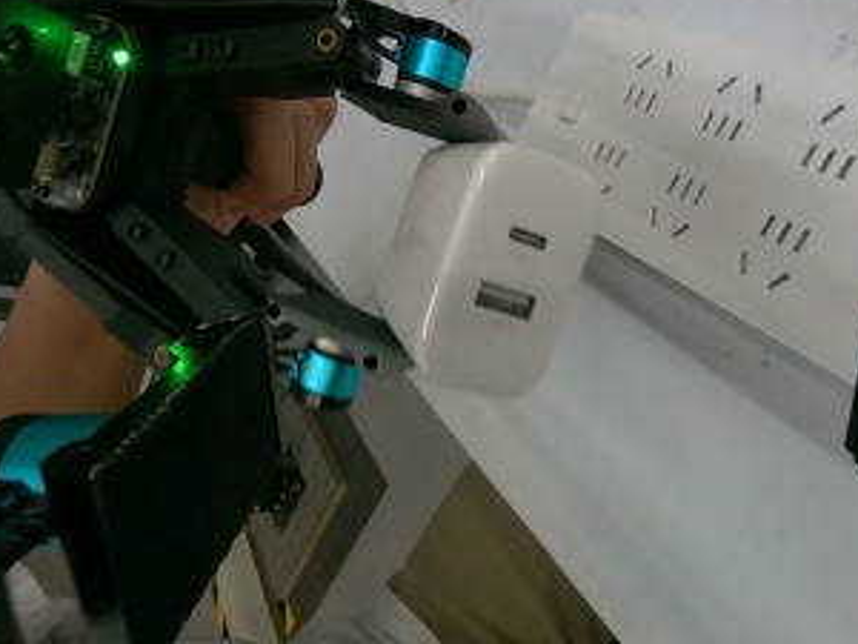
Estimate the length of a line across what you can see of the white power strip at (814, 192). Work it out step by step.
Real size ≈ 8.8 cm
Opposite edges: (784, 340), (840, 68)
Size in pixels = √((840 - 784)² + (340 - 68)²) = 278 px
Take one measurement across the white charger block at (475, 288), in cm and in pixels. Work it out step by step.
Real size ≈ 4.7 cm
Opposite edges: (441, 382), (527, 146)
Size in pixels = √((527 - 441)² + (382 - 146)²) = 251 px
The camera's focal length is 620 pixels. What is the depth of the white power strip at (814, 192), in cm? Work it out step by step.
Distance from the camera = focal length · real size / size in pixels = 620 · 8.8 / 278 = 19.6 cm
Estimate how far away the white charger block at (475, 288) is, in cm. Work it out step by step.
Distance from the camera = focal length · real size / size in pixels = 620 · 4.7 / 251 = 11.6 cm
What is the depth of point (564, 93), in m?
0.283
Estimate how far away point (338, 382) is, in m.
0.143
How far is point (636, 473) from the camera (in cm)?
24.8
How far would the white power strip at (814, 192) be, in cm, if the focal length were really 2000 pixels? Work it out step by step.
Distance from the camera = focal length · real size / size in pixels = 2000 · 8.8 / 278 = 63.3 cm
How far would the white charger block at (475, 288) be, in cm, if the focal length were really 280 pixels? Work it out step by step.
Distance from the camera = focal length · real size / size in pixels = 280 · 4.7 / 251 = 5.2 cm
